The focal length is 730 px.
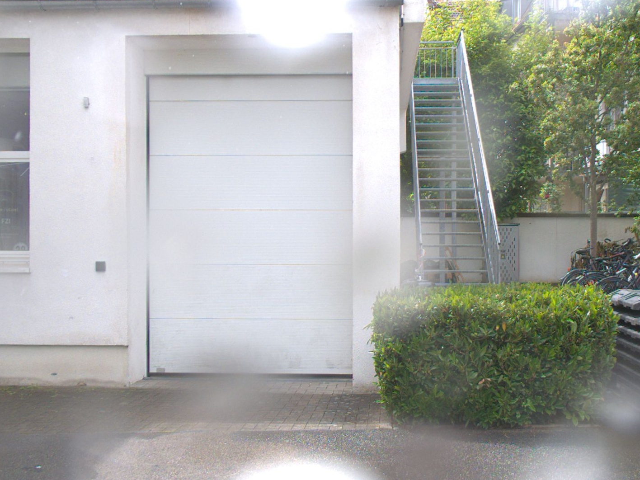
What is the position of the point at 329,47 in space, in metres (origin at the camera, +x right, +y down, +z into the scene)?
(0.11, -2.09, 8.29)

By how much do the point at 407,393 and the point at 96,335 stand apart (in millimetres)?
3807

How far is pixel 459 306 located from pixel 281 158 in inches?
140

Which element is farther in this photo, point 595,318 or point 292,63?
point 292,63

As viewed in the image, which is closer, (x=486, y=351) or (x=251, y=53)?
(x=486, y=351)

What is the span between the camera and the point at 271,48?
8.38 meters

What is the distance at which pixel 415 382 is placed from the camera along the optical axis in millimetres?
5780

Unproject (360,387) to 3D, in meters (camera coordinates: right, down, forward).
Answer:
(0.43, 1.50, 7.78)

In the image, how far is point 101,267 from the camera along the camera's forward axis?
7.99 meters

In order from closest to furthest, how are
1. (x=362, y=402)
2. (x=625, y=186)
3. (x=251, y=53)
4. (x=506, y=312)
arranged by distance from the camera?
(x=506, y=312), (x=362, y=402), (x=251, y=53), (x=625, y=186)

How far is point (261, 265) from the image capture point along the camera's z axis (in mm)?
8616

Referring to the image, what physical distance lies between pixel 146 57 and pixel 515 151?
40.0 ft

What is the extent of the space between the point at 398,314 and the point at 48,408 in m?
4.16

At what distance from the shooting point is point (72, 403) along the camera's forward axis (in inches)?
310

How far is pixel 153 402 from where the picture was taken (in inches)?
291

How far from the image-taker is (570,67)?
42.7 feet

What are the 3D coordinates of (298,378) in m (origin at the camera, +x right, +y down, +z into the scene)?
(-0.24, 1.54, 8.54)

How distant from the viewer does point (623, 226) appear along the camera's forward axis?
18.3 meters

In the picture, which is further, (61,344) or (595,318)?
(61,344)

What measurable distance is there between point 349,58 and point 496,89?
11277 mm

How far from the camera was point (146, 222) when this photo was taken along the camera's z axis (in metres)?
8.59

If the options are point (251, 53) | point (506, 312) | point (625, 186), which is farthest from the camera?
point (625, 186)

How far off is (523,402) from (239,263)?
402 centimetres
